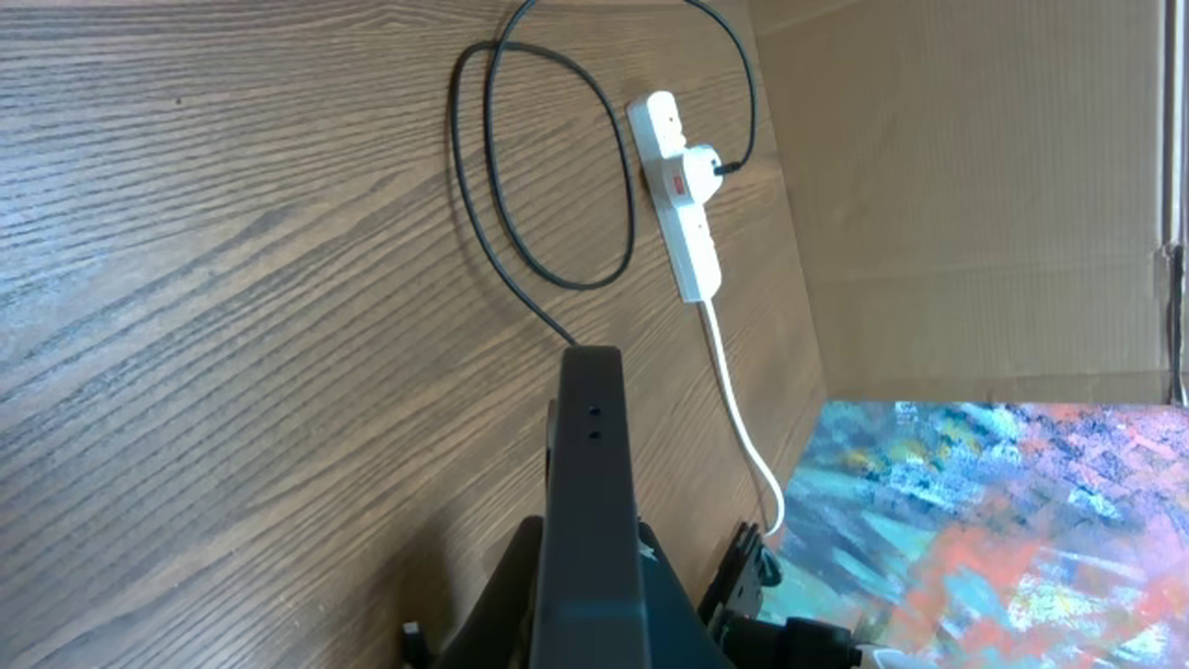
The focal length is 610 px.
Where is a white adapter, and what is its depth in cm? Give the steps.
Position in the image: (679, 168)
Edges: (661, 92), (716, 289)
Apparent span = sqrt((716 - 661)^2 + (289 - 92)^2) = 205 px
Real span ≈ 20.3 cm
Distance from the camera = focal length * real span / apparent span = 610 * 20.3 / 205 = 60.4 cm
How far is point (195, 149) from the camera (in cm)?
26.8
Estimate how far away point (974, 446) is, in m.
0.945
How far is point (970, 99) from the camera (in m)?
0.744
